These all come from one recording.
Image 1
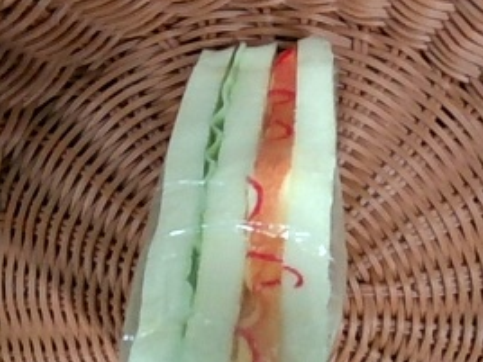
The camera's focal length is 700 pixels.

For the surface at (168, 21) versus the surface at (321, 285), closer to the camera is the surface at (321, 285).
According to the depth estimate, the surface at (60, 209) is 266 millimetres from the camera.
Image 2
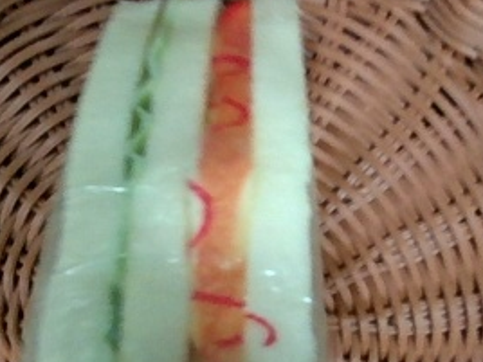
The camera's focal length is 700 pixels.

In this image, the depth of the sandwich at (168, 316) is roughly 131 millimetres.
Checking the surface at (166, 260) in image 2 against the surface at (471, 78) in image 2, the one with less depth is the surface at (166, 260) in image 2.
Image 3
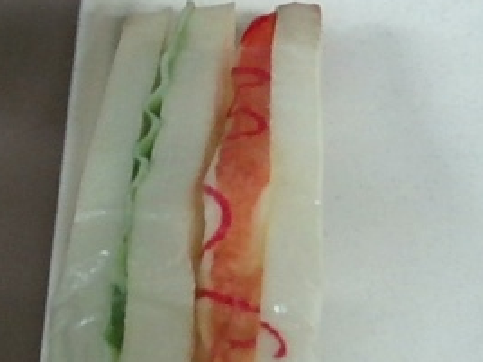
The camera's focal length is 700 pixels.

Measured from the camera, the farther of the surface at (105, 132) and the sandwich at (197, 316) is the surface at (105, 132).
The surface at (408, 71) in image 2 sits 195 millimetres from the camera.
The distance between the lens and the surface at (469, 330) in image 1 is 263 millimetres.
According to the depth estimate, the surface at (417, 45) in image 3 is 205 millimetres from the camera.
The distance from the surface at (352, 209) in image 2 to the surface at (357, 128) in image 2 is 23 millimetres.
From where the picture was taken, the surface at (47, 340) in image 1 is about 269 millimetres away.
